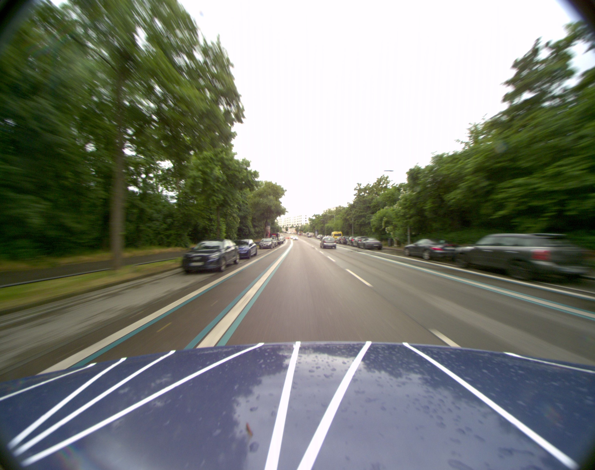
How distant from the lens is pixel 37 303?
16.7 ft

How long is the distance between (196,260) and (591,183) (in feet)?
51.8

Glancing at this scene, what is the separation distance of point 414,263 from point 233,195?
16097 mm

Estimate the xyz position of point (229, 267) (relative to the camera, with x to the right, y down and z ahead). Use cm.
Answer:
(-391, 169, 1179)

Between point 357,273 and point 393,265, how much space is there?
11.9 ft

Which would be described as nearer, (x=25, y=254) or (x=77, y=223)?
(x=25, y=254)

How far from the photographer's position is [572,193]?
888cm

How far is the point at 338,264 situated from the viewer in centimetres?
1163

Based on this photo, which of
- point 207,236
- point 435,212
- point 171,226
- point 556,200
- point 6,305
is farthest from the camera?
point 207,236

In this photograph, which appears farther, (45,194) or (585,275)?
(45,194)

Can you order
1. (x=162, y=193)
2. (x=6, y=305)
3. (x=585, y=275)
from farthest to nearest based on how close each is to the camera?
(x=162, y=193)
(x=585, y=275)
(x=6, y=305)

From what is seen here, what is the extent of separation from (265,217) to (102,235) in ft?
95.4

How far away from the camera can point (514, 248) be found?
7.34 m

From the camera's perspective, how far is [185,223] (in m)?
22.4

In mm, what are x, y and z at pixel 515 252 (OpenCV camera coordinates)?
(7489, 520, 7237)

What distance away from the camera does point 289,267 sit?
36.5 feet

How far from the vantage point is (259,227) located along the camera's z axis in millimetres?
57929

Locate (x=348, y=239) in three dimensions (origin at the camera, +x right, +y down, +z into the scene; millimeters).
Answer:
(8242, 378, 34301)

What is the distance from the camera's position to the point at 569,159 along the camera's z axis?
31.0 ft

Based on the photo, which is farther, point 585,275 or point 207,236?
point 207,236

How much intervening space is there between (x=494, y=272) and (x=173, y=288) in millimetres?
12757

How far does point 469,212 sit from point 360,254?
27.4 ft

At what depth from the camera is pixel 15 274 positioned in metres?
8.56
